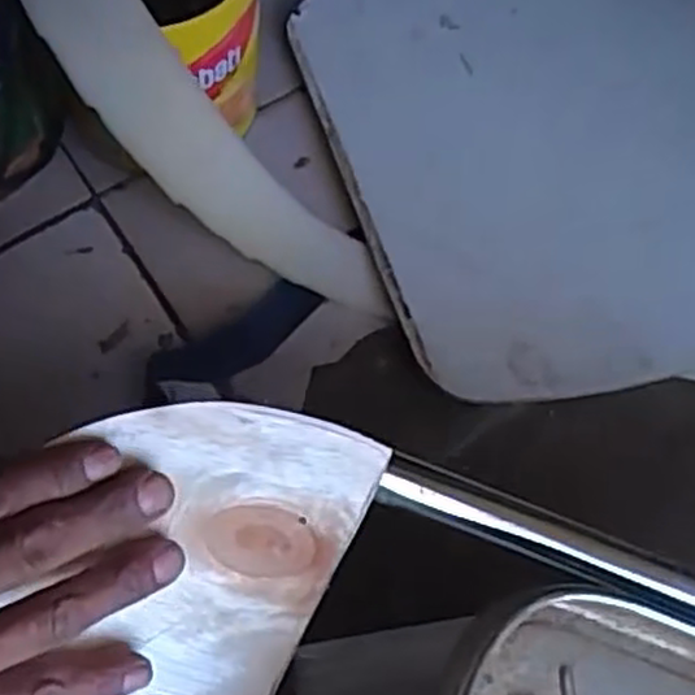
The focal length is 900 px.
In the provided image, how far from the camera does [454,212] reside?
69.3 cm

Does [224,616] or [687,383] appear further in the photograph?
[687,383]

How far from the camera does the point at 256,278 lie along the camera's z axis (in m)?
0.631

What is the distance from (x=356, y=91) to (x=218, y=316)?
8.39 inches

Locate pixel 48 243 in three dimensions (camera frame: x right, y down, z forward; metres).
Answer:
(-0.217, -0.075, 0.629)

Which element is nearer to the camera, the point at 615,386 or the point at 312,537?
the point at 312,537

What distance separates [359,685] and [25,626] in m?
0.327

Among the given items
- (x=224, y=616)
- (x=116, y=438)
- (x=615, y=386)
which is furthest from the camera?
(x=615, y=386)

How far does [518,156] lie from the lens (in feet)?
2.293

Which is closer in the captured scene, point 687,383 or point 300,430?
point 300,430

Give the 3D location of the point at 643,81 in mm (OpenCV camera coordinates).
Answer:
(220, -202, 722)

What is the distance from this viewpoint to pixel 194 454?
33.0 cm

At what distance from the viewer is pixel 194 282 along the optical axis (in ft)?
2.078

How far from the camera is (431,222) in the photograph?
0.690 m

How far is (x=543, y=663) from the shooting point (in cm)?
36.7

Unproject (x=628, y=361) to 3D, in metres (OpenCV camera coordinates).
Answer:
(0.188, 0.010, 0.646)

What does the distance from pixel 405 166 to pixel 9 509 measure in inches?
18.95

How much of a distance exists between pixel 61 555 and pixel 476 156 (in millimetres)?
500

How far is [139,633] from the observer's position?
1.093ft

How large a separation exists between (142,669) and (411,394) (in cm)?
32.5

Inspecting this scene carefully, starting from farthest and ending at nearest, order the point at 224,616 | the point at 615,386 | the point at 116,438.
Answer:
the point at 615,386 > the point at 224,616 > the point at 116,438

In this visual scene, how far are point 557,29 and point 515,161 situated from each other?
0.383ft

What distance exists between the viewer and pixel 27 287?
620mm
